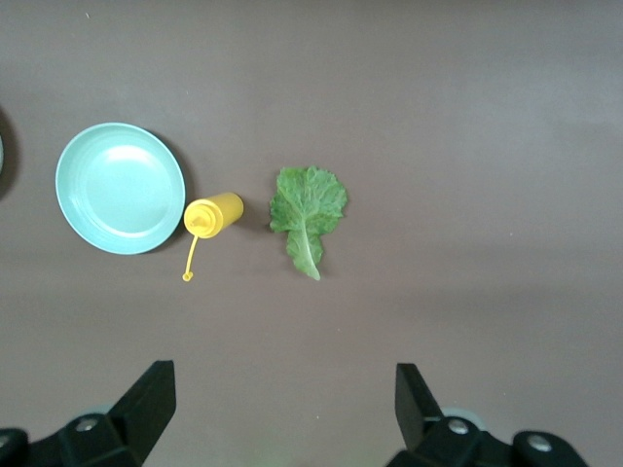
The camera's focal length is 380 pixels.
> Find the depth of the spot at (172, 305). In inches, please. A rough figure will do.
25in
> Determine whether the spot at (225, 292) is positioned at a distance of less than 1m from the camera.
yes
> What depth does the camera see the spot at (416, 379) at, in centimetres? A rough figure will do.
13cm
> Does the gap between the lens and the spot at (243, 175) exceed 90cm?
no
